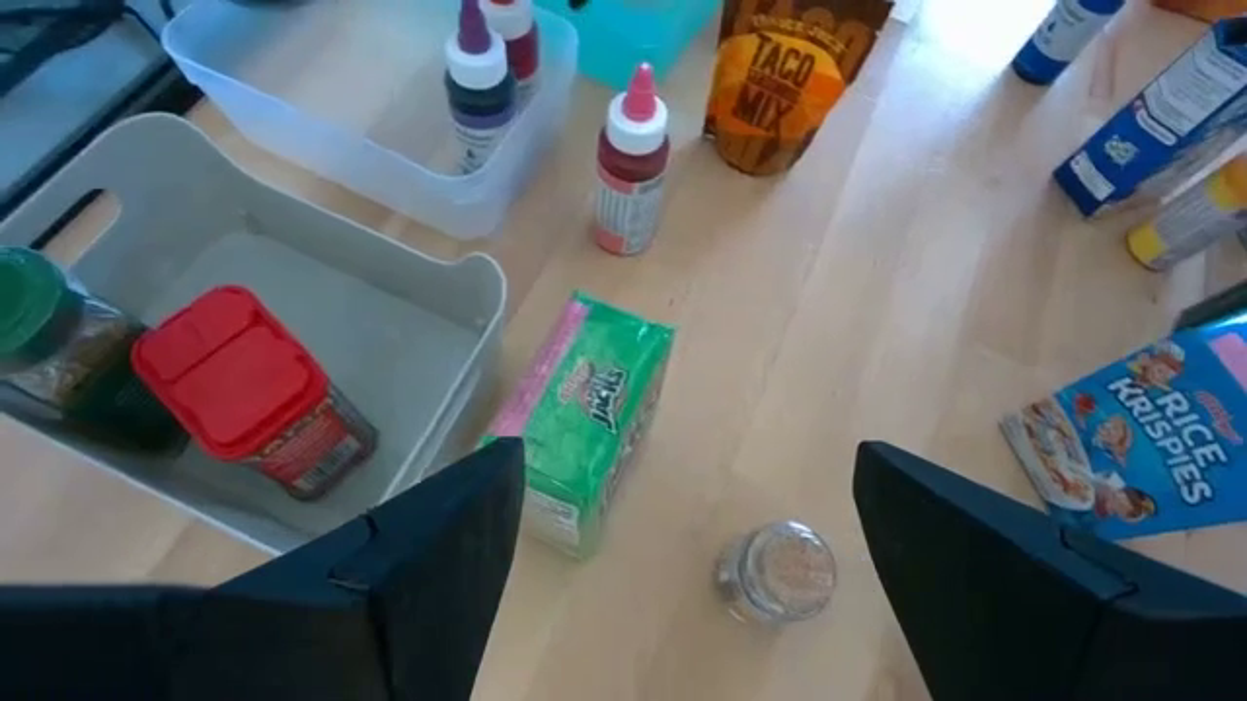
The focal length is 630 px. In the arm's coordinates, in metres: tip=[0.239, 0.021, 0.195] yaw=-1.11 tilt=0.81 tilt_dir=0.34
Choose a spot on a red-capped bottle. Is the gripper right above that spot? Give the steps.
Red-capped bottle: pixel (634, 145)
Spot straight below the gripper: (596, 589)
Error right in the picture ≈ 0.006 m
Error up in the picture ≈ 0.182 m
Picture right, in the arm's axes = (cos(yaw), sin(yaw)) = (cos(-1.11), sin(-1.11)) = (0.445, -0.896)
Picture up, in the arm's axes = (-sin(yaw), cos(yaw)) = (0.896, 0.445)
Move = error right × picture right + error up × picture up = 0.006 × (0.445, -0.896) + 0.182 × (0.896, 0.445) = (0.166, 0.076) m
Target = tip + move = (0.239, 0.021) + (0.166, 0.076) = (0.405, 0.097) m
Length of the move = √(0.166² + 0.076²) = 0.183 m
Lined up (within 0.02 m)? 0.183 ≥ 0.02, so no
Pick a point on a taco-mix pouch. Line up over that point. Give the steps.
Taco-mix pouch: pixel (793, 41)
Spot straight below the gripper: (596, 589)
Error right in the picture ≈ 0.088 m
Error up in the picture ≈ 0.256 m
Picture right, in the arm's axes = (cos(yaw), sin(yaw)) = (cos(-1.11), sin(-1.11)) = (0.445, -0.896)
Picture up, in the arm's axes = (-sin(yaw), cos(yaw)) = (0.896, 0.445)
Move = error right × picture right + error up × picture up = 0.088 × (0.445, -0.896) + 0.256 × (0.896, 0.445) = (0.269, 0.035) m
Target = tip + move = (0.239, 0.021) + (0.269, 0.035) = (0.508, 0.056) m
Length of the move = √(0.269² + 0.035²) = 0.271 m
Lined up already (within 0.02 m)? 0.271 ≥ 0.02, so no
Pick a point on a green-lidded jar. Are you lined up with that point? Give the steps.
Green-lidded jar: pixel (67, 333)
Spot straight below the gripper: (596, 589)
Error right in the picture ≈ -0.191 m
Error up in the picture ≈ 0.069 m
Picture right, in the arm's axes = (cos(yaw), sin(yaw)) = (cos(-1.11), sin(-1.11)) = (0.445, -0.896)
Picture up, in the arm's axes = (-sin(yaw), cos(yaw)) = (0.896, 0.445)
Move = error right × picture right + error up × picture up = -0.191 × (0.445, -0.896) + 0.069 × (0.896, 0.445) = (-0.023, 0.202) m
Target = tip + move = (0.239, 0.021) + (-0.023, 0.202) = (0.216, 0.223) m
Length of the move = √((-0.023)² + 0.202²) = 0.203 m
Lined up (within 0.02 m)? 0.203 ≥ 0.02, so no
